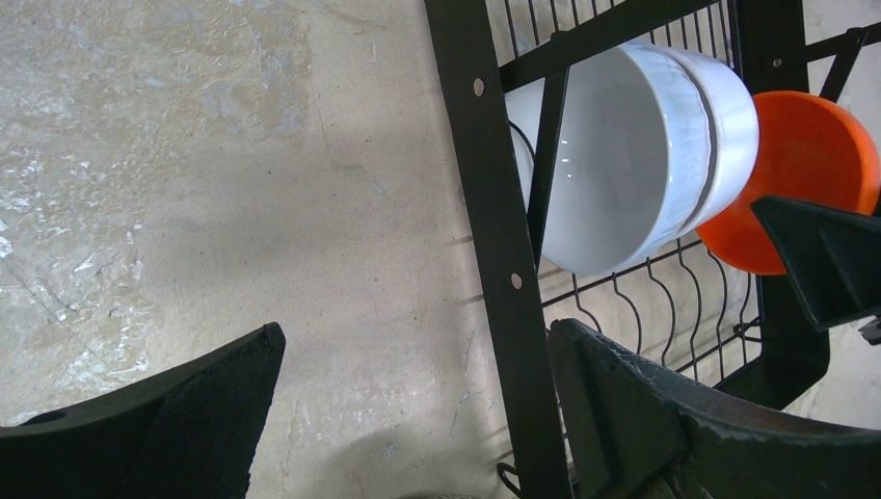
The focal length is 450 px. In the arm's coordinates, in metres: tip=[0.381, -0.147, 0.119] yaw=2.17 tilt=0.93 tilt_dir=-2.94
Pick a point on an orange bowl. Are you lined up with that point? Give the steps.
Orange bowl: at (818, 153)
Spot straight below the gripper: (342, 300)
Error right in the image ≈ 0.241 m
Error up in the image ≈ 0.082 m
Image right, in the arm's axes = (cos(yaw), sin(yaw)) = (cos(2.17), sin(2.17)) = (-0.564, 0.826)
Image up, in the arm's axes = (-sin(yaw), cos(yaw)) = (-0.826, -0.564)
Move = error right · image right + error up · image up = 0.241 · (-0.564, 0.826) + 0.082 · (-0.826, -0.564) = (-0.204, 0.153) m
New position = tip + move = (0.381, -0.147) + (-0.204, 0.153) = (0.177, 0.006) m
Distance to move = √((-0.204)² + 0.153²) = 0.255 m
Lined up (within 0.02 m)? 0.255 ≥ 0.02, so no
